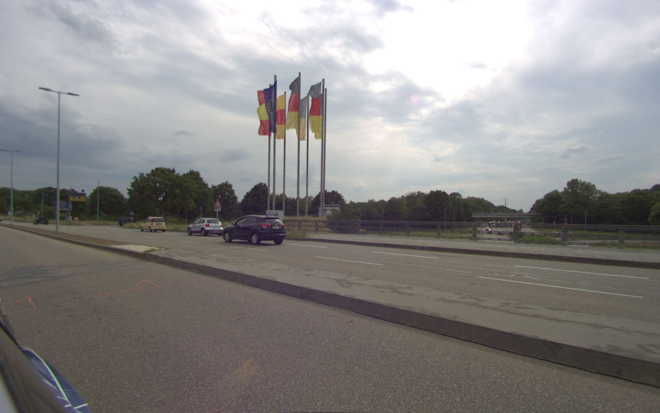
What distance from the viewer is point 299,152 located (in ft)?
147

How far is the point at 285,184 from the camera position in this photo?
52201 millimetres

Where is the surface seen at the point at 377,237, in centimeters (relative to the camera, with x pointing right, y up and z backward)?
(334, -197, -2156)

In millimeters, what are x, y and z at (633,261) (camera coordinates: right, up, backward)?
(10682, -1885, -11866)

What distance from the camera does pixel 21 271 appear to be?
7957 mm

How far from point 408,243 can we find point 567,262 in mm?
7217

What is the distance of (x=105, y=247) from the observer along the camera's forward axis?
1295 centimetres

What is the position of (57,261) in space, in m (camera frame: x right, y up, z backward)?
(-7.44, -1.53, -9.55)

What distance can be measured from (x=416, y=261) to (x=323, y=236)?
11.9m

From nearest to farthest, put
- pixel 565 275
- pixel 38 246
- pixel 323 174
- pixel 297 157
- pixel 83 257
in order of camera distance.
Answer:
pixel 565 275 < pixel 83 257 < pixel 38 246 < pixel 297 157 < pixel 323 174

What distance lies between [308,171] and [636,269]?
1749 inches

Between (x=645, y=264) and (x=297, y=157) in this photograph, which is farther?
(x=297, y=157)

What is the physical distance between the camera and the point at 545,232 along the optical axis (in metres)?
17.5

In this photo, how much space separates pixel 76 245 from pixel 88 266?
23.3 feet

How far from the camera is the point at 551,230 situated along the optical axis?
17348 millimetres

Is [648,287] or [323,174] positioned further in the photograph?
[323,174]

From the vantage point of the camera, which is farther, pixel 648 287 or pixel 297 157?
pixel 297 157

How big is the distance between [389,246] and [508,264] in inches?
284

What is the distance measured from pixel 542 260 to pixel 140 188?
7558 centimetres

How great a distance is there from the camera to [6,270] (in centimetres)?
818

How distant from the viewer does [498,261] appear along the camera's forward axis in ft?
38.4

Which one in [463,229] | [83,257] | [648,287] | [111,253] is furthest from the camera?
[463,229]

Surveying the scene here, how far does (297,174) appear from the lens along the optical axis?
4468 cm
